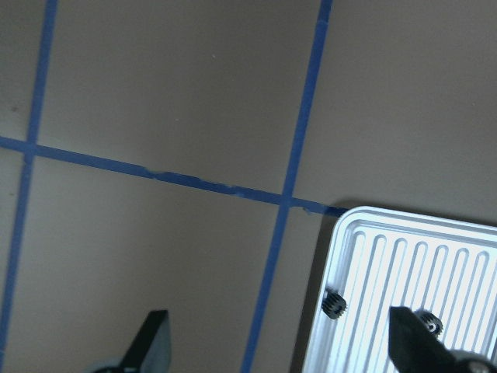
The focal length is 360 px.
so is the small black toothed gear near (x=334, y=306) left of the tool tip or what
No
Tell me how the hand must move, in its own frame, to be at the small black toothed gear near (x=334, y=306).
65 mm right, 72 mm down, 166 mm forward
